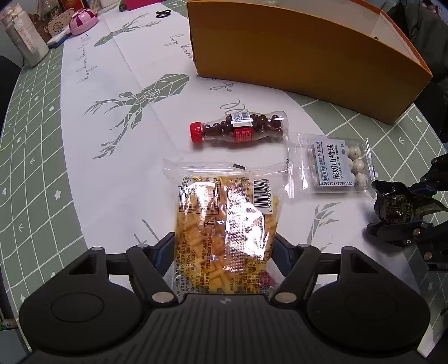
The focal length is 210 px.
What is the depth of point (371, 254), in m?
0.17
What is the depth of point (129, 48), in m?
0.29
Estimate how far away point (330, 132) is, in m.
0.22
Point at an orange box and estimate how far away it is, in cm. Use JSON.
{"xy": [308, 53], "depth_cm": 17.8}
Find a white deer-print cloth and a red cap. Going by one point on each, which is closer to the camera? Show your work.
White deer-print cloth: pixel (134, 98), depth ≈ 24.4 cm
Red cap: pixel (197, 132), depth ≈ 19.7 cm
Compare the depths: 19.7 < 24.4
Closer: red cap
